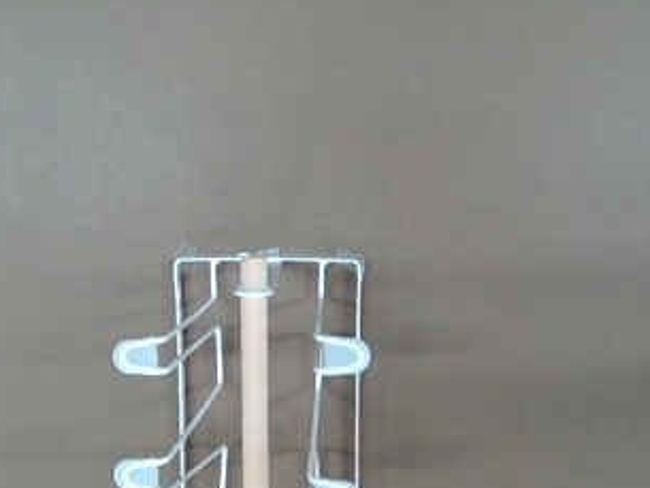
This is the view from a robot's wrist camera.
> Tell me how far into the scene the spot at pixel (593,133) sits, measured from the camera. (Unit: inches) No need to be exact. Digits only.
23
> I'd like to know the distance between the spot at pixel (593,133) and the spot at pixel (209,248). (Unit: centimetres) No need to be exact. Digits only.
28
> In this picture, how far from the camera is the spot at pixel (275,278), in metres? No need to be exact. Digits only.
0.59
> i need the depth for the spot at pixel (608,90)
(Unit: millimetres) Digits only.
592
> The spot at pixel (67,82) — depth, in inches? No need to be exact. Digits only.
23
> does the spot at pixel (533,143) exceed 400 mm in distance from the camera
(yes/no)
Yes
